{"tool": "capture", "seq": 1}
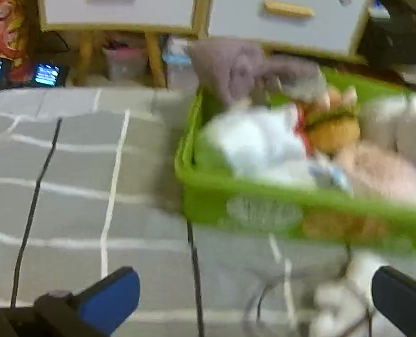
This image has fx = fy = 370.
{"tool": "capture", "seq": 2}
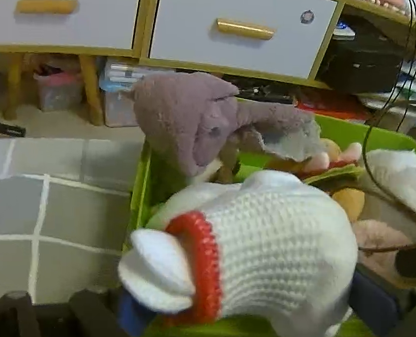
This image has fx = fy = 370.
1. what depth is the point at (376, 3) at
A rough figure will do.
74 centimeters
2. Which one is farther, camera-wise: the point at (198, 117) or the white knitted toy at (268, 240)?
the point at (198, 117)
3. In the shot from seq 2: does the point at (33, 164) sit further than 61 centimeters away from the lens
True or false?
false
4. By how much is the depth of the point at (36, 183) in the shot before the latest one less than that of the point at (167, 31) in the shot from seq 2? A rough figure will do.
40 centimeters
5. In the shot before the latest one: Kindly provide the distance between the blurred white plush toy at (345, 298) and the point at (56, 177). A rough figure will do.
27 centimeters
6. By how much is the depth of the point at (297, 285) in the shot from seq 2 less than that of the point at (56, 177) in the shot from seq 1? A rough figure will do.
21 centimeters
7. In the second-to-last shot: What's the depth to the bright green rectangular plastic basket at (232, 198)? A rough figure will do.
28 centimeters
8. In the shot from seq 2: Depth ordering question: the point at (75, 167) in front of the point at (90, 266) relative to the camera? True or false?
false
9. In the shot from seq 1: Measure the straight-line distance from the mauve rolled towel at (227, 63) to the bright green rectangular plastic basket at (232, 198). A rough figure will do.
12 centimeters
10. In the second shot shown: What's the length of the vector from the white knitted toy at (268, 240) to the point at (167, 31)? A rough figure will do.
68 centimeters
